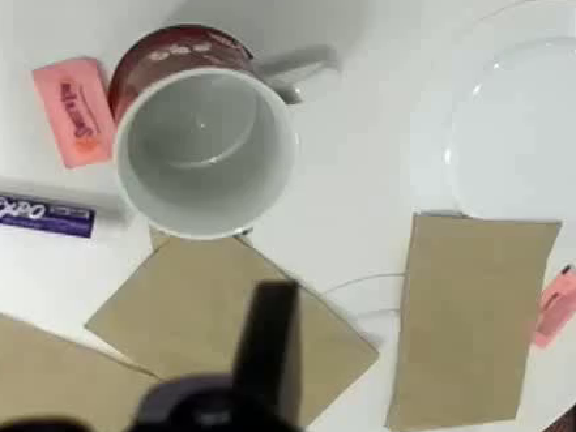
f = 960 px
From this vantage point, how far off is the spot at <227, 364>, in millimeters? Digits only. 650
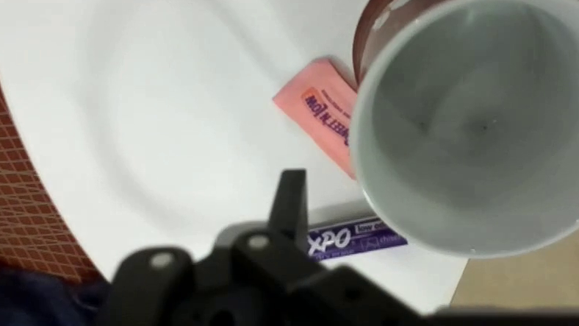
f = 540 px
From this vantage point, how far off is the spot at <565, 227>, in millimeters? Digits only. 181
